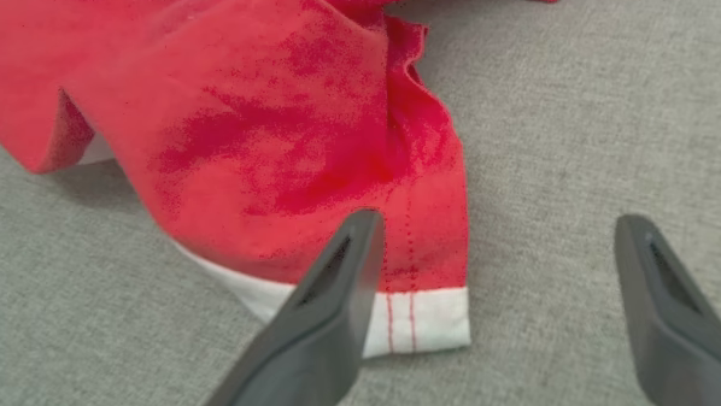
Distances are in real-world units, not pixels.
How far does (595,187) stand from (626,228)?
5.8 centimetres

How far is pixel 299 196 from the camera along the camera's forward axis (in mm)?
148

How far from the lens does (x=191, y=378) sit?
5.95 inches

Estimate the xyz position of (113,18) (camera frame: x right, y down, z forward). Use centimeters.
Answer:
(-8.7, -6.7, 23.8)

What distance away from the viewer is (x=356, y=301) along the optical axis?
0.091 metres

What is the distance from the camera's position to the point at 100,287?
183 millimetres

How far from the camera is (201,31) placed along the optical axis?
0.155m

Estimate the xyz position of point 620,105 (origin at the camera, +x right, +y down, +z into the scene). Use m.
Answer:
(0.077, -0.030, 0.166)

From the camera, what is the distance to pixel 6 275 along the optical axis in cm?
20.1

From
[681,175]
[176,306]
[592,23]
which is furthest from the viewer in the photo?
[592,23]

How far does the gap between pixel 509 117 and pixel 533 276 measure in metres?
0.060

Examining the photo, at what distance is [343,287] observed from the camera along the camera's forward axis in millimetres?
91

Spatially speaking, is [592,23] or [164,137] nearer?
[164,137]

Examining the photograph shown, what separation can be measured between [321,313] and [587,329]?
6.6 cm

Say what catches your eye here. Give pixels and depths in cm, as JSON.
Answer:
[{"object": "garment", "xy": [280, 36], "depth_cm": 14.8}]

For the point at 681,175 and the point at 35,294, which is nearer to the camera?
the point at 681,175

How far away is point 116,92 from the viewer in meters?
0.156

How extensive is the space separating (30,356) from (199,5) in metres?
0.103
